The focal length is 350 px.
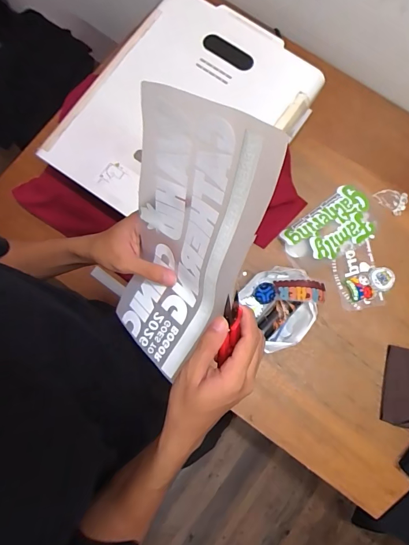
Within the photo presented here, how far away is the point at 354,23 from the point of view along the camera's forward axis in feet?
2.903

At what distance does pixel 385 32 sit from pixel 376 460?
1.013m

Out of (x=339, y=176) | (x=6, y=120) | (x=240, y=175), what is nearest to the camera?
(x=240, y=175)

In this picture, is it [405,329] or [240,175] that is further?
[405,329]

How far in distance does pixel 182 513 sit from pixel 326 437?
1.058m

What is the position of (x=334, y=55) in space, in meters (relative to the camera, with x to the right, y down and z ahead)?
(0.371, -0.618, 0.986)

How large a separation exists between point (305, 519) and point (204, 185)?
1.726 meters

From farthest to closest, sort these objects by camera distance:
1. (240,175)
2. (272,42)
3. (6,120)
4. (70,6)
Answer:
(6,120)
(70,6)
(272,42)
(240,175)

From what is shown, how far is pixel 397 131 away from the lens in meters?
0.923

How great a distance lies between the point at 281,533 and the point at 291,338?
1.171 m

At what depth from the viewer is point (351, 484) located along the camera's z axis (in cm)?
77.6

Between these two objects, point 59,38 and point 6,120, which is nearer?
point 59,38

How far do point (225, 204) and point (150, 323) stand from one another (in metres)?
0.175

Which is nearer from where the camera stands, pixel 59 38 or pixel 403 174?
pixel 403 174

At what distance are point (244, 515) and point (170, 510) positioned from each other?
0.322m

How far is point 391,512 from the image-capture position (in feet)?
2.515

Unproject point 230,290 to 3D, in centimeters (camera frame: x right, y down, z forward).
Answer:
(2.3, 1.6, 30.7)

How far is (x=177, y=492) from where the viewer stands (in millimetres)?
1528

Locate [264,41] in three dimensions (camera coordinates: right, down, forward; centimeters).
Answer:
(13.2, -51.1, 76.5)

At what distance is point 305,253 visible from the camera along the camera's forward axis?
2.829 ft

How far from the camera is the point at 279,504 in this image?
58.40 inches

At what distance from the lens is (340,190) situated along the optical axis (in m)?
0.886

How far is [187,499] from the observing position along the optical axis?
1.512 meters
